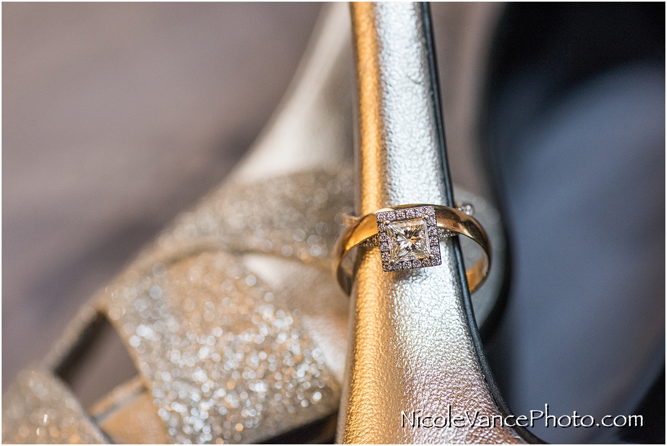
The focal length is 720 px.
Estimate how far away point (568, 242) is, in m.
0.125
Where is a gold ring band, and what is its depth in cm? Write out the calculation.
Position in the image: (442, 222)
Endpoints: (338, 239), (488, 237)
Span in the image = √((488 - 338)² + (239 - 237)²) = 150 px
Real span ≈ 2.0 cm
Distance from the camera = focal length · real span / span in the image = 720 · 2.0 / 150 = 9.6 cm
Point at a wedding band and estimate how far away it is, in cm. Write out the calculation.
Position in the image: (411, 240)
Endpoints: (337, 241), (488, 237)
Span in the image = √((488 - 337)² + (241 - 237)²) = 151 px
Real span ≈ 2.0 cm
Distance from the camera = focal length · real span / span in the image = 720 · 2.0 / 151 = 9.5 cm
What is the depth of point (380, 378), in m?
0.089
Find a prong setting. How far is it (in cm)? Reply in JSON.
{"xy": [408, 238], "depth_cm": 8.9}
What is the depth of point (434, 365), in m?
0.089
